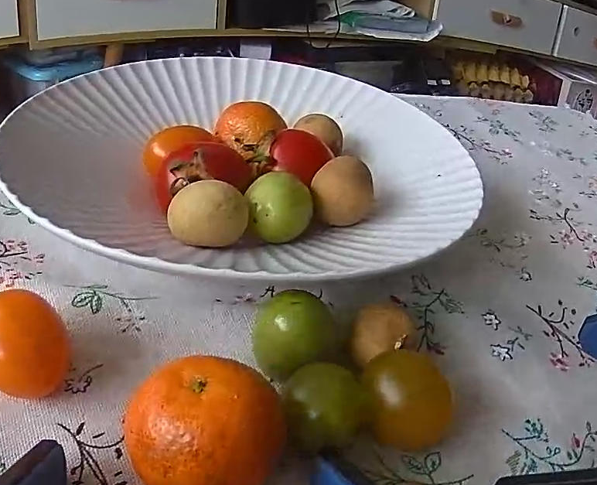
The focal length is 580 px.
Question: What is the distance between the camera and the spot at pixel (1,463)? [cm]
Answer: about 13.7 cm

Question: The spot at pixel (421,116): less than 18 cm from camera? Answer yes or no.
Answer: no

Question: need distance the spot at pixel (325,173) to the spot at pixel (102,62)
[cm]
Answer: about 100.6 cm

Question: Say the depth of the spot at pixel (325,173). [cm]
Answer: about 22.3 cm

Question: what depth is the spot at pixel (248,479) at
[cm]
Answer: about 13.0 cm

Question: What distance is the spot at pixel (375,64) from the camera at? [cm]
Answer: about 132.7 cm

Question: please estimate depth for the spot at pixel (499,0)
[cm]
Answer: about 133.0 cm

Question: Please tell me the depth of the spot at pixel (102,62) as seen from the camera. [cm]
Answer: about 108.3 cm

